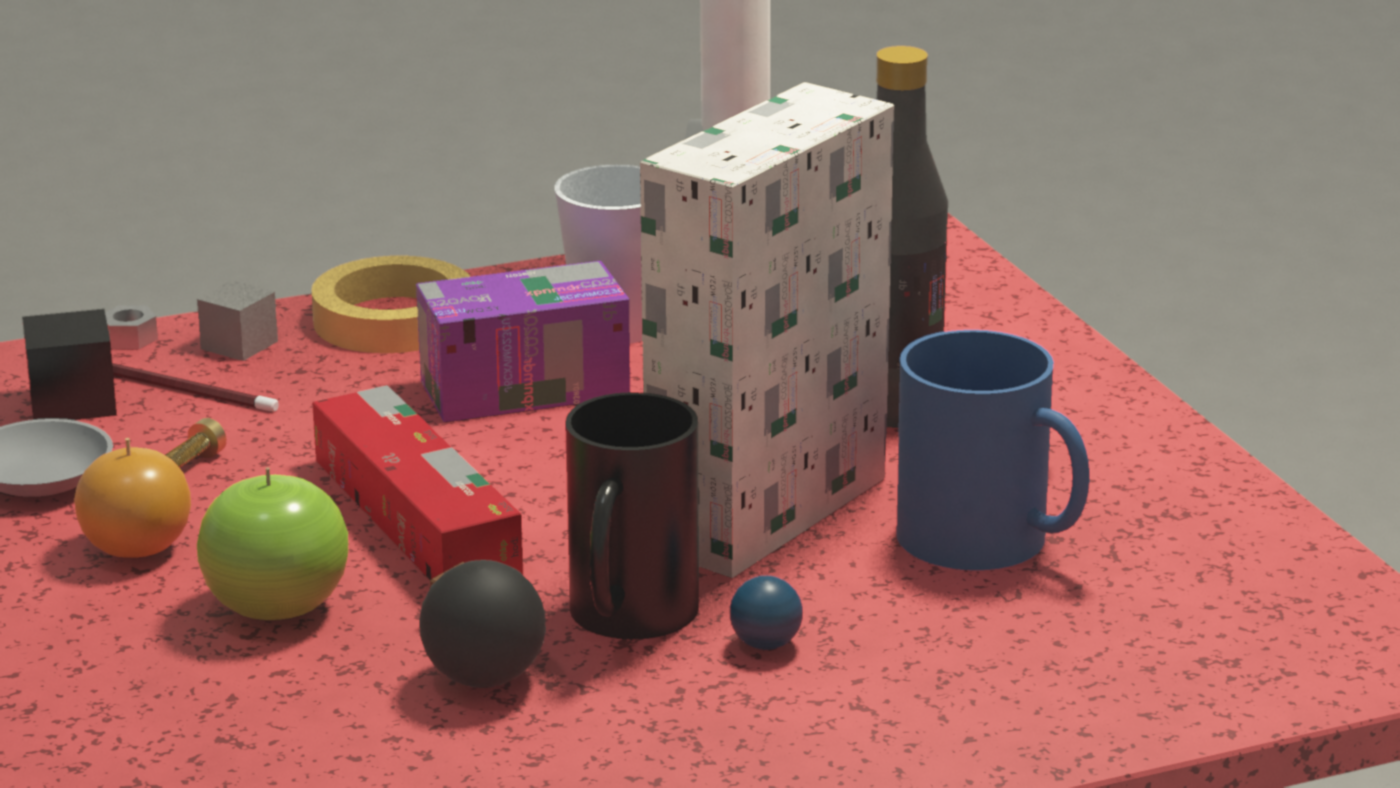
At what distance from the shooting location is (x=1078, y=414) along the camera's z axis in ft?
6.596

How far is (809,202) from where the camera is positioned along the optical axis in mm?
1785

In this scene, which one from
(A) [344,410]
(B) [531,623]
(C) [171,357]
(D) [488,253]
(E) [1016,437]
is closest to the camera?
(B) [531,623]

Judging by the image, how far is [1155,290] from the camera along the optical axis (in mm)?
3990

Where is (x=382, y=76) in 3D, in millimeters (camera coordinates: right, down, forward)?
(-460, -460, 4704)

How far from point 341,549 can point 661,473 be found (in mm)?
184

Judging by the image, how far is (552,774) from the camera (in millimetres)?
1635

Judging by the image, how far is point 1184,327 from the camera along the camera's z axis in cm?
388.9

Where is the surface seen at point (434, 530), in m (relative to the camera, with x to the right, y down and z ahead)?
(-0.147, 0.075, 1.795)

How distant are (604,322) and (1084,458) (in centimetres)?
35.8

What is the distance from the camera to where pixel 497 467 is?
6.390ft

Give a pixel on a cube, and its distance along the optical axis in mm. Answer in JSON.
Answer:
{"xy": [237, 320], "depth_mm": 2076}

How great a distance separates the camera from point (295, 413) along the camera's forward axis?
201.6cm

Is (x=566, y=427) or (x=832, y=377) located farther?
(x=832, y=377)

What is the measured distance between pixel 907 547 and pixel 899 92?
0.901 ft

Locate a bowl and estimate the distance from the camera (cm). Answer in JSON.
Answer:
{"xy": [48, 455], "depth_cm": 195.5}

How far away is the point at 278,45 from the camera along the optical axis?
482.9 centimetres

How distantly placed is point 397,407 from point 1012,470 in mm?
376

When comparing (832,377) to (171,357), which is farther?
(171,357)
